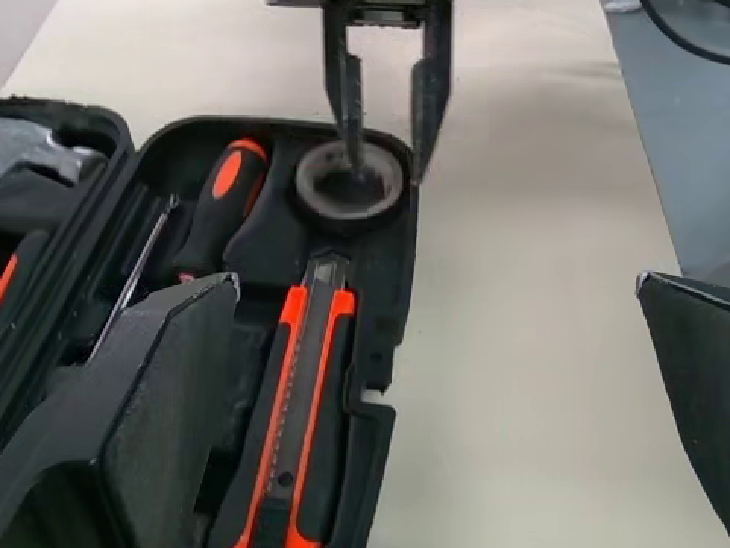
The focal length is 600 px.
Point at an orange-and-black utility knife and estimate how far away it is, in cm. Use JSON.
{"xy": [275, 519], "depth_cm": 19.2}
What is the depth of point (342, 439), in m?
0.213
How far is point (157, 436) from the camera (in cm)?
7.0
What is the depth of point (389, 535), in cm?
20.7
